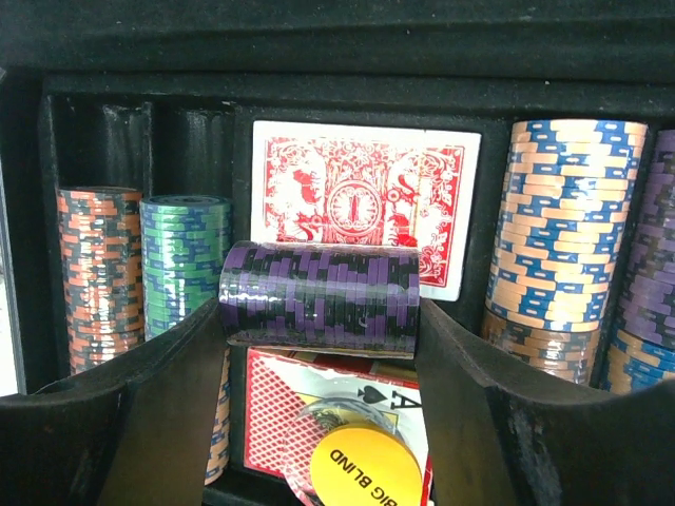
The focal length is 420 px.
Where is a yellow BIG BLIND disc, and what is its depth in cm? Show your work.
Pixel: (362, 466)
Edge pixels: (310, 464), (417, 464)
Apparent size = 417 − 310 = 107 px
Real size ≈ 4.6 cm
Distance = focal length × real size ÷ apparent size = 420 × 4.6 ÷ 107 = 18.1 cm
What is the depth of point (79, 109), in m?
0.19
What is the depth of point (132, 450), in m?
0.07
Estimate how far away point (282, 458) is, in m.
0.19
